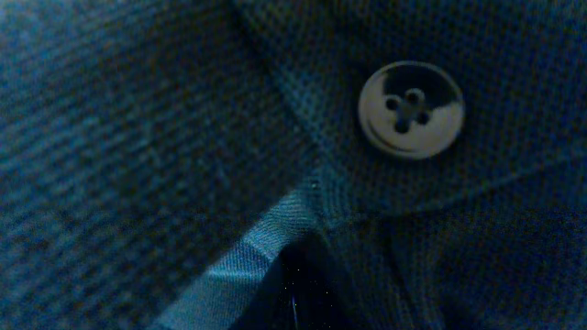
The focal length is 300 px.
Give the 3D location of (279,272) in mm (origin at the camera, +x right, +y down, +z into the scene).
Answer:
(-3, 29, 79)

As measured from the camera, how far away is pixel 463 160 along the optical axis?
7.2 centimetres

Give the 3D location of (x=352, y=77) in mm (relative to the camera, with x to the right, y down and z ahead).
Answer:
(15, -22, 74)

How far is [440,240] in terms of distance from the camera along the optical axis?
0.250 feet

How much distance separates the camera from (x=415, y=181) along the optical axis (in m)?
0.074

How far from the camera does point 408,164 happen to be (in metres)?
0.074

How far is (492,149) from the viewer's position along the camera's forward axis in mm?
70

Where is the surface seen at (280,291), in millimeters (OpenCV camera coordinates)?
(-2, 30, 69)

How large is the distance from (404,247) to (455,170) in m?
0.023

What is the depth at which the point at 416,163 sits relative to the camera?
0.074m

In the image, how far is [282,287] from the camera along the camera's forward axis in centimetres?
7.1

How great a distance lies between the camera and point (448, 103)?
7.1 cm

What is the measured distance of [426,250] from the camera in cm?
7.7
